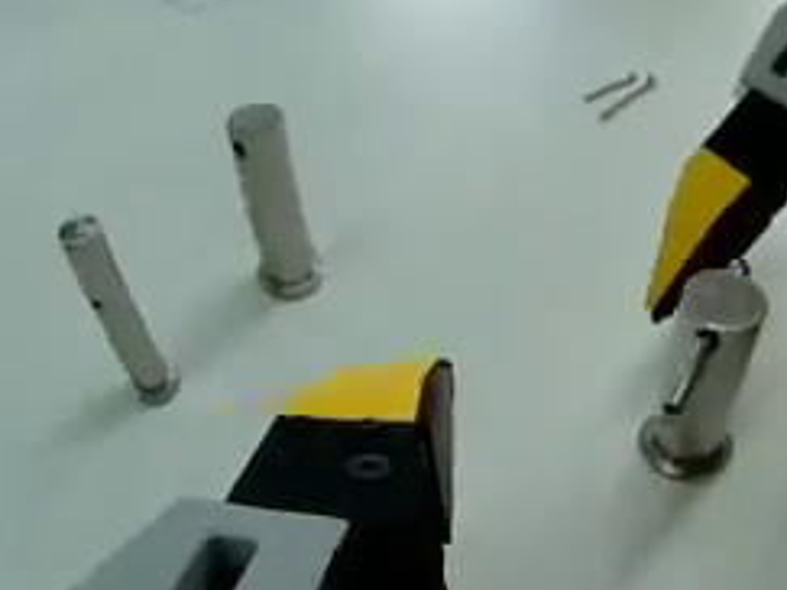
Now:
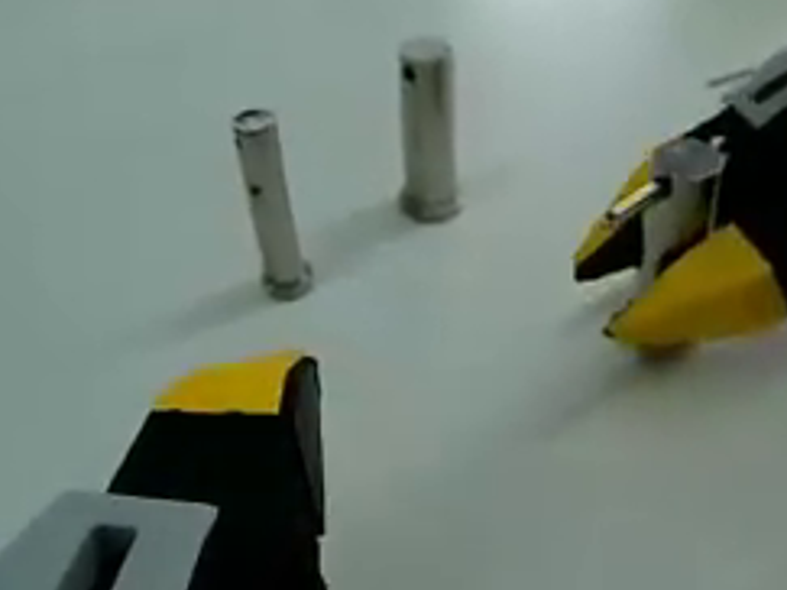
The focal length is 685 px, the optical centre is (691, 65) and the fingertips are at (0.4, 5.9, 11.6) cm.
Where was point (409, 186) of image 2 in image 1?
[264, 263]
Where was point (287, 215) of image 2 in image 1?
[136, 319]
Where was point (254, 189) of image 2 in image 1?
[95, 302]
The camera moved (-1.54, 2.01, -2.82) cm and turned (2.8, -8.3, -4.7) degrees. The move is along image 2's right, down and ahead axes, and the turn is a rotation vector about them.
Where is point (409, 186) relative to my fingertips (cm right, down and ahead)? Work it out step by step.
Same point in image 1: (264, 263)
Lens distortion: too large to triangulate
Estimated depth ≈ 23.5 cm
Right of the camera ≈ -10.4 cm
Down from the camera ≈ 4.5 cm
Offset = (right, down, depth) - fingertips = (-10.4, 4.5, 23.5) - (0.4, 5.9, 11.6) = (-10.8, -1.4, 11.9) cm
Between the fingers? no
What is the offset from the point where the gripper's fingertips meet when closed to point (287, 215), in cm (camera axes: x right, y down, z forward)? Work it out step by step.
Same point in image 1: (136, 319)
Lens distortion: too large to triangulate
Estimated depth ≈ 18.0 cm
Right of the camera ≈ -12.4 cm
Down from the camera ≈ 4.6 cm
Offset = (right, down, depth) - fingertips = (-12.4, 4.6, 18.0) - (0.4, 5.9, 11.6) = (-12.8, -1.3, 6.4) cm
Between the fingers? no
